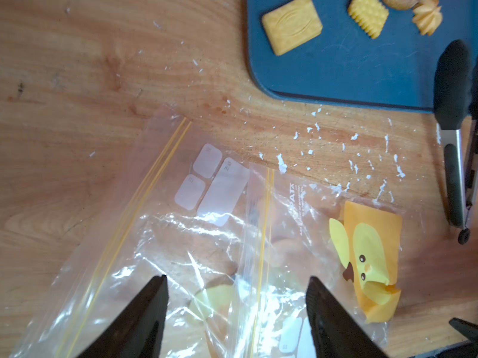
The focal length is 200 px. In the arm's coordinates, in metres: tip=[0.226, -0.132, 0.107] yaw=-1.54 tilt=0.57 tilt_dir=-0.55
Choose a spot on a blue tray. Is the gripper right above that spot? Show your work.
Blue tray: pixel (344, 69)
Where the gripper would land: (204, 233)
Gap right in the picture ≈ 0.151 m
Gap up in the picture ≈ 0.155 m
Picture right, in the arm's axes = (cos(yaw), sin(yaw)) = (cos(-1.54), sin(-1.54)) = (0.031, -1.000)
Picture up, in the arm's axes = (-sin(yaw), cos(yaw)) = (1.000, 0.031)
Move = gap right * picture right + gap up * picture up = 0.151 * (0.031, -1.000) + 0.155 * (1.000, 0.031) = (0.160, -0.146) m
New position = tip + move = (0.226, -0.132) + (0.160, -0.146) = (0.386, -0.278) m
Length of the move = sqrt(0.160^2 + (-0.146)^2) = 0.217 m
Lined up (within 0.02 m)? 0.217 >= 0.02, so no
